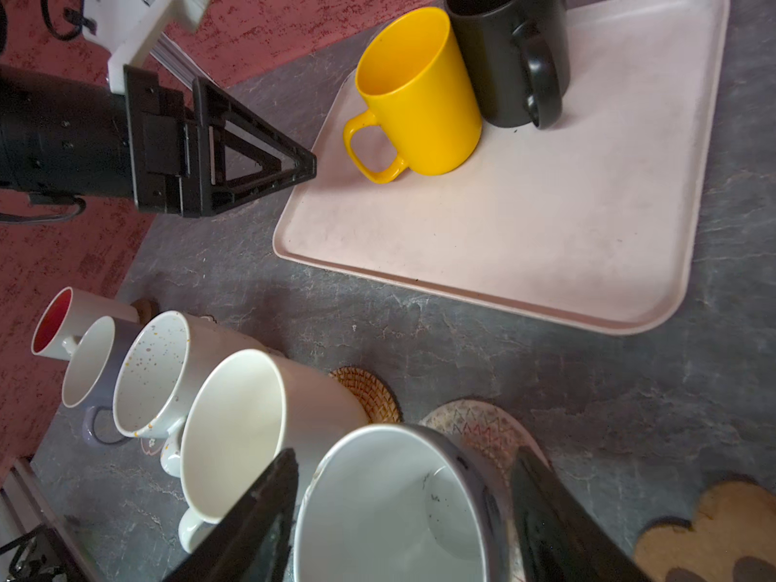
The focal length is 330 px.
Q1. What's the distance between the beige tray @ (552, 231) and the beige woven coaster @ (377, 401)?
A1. 180 mm.

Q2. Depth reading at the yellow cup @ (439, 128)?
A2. 262 mm.

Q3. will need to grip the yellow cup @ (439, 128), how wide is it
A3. 86 mm.

